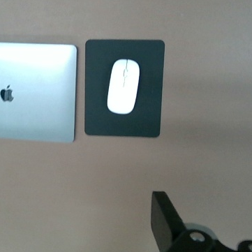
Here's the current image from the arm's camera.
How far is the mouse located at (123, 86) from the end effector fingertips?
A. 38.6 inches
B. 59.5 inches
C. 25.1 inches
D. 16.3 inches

D

